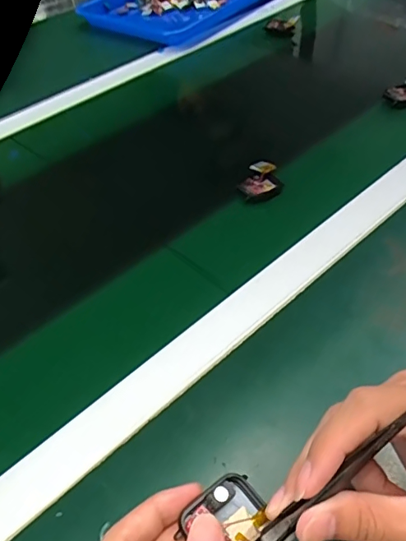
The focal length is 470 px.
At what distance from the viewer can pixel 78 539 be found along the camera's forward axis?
0.941 feet

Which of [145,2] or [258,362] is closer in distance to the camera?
[258,362]

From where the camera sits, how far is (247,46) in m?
0.776

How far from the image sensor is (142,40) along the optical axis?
79.1cm

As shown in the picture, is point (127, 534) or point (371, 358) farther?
point (371, 358)

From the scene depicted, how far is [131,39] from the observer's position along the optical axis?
805 mm

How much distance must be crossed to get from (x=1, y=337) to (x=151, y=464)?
3.037 ft

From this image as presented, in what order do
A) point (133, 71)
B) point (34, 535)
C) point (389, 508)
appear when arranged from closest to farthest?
point (389, 508), point (34, 535), point (133, 71)

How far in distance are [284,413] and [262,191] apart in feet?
0.808

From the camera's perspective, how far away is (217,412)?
1.101 ft

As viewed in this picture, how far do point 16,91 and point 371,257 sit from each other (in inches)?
25.50

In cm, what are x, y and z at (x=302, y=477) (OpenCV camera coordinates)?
(4.5, 9.3, 20.7)

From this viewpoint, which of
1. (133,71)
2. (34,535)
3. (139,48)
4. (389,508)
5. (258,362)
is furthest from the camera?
(139,48)

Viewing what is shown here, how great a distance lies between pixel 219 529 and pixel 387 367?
0.669 feet

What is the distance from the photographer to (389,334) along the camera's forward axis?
37.8 centimetres

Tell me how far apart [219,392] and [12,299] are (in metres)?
0.897

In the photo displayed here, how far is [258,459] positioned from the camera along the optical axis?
31.7 centimetres

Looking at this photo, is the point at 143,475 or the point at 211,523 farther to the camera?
the point at 143,475

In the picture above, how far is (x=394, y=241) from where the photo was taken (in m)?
0.448

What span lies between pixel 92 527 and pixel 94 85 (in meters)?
0.603

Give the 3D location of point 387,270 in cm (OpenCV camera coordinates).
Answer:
(16.6, 0.1, 42.9)

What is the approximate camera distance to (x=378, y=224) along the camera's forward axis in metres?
0.470

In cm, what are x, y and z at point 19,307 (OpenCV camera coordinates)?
(-43.8, 9.0, 112.4)
